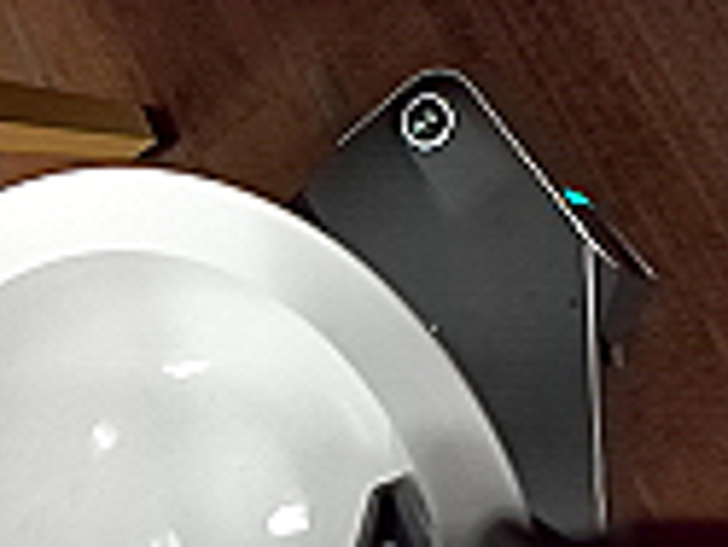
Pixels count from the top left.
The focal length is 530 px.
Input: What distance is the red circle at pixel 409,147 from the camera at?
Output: This image doesn't seem to have a red circle in it.
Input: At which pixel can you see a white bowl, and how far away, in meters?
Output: 131,392, 0.178 m
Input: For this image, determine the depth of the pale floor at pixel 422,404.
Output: There isn't a pale floor in this view.
